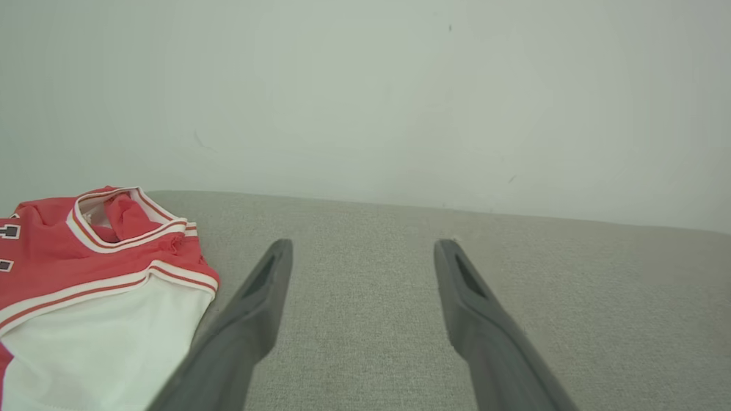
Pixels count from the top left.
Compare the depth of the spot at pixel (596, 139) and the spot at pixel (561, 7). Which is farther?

the spot at pixel (596, 139)

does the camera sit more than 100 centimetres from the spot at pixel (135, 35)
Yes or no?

no

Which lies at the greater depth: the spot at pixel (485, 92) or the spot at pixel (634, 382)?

the spot at pixel (485, 92)

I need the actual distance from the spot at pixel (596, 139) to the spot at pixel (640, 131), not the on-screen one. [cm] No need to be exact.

around 8 centimetres

